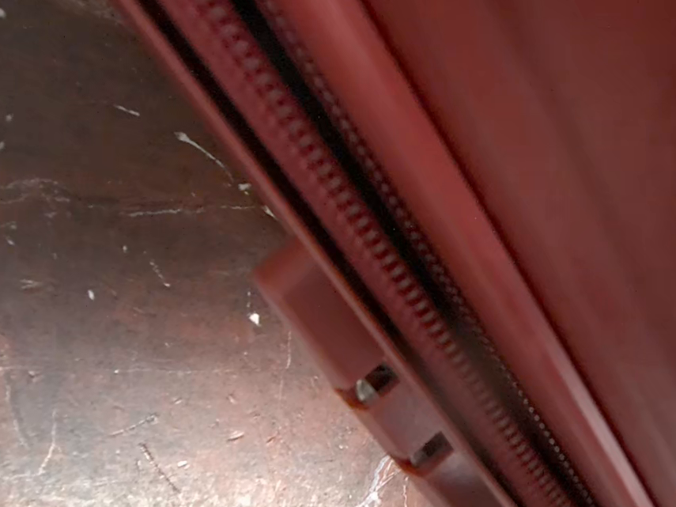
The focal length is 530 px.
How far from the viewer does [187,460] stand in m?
0.19

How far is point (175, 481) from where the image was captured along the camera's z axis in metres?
0.19

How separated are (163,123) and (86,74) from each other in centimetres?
2.1

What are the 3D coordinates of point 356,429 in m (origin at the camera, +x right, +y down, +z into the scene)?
(0.007, 0.061, 0.198)

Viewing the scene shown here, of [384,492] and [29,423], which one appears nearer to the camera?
[29,423]

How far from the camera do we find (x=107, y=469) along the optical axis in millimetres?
183

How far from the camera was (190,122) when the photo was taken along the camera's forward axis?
0.18 metres

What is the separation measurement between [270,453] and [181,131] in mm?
101

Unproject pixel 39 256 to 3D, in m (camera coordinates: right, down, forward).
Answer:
(-0.078, 0.002, 0.178)

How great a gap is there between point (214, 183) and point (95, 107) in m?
0.03

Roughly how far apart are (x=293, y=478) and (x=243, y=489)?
1.6cm

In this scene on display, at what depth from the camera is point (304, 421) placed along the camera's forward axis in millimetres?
194

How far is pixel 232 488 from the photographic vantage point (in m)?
0.19

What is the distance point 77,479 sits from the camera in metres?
0.18

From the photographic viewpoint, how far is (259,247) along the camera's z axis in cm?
18.9

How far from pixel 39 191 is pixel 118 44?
44 millimetres

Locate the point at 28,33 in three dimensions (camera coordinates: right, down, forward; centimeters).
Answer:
(-7.7, -5.3, 17.6)

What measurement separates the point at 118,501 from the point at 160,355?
44 mm

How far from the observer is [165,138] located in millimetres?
183
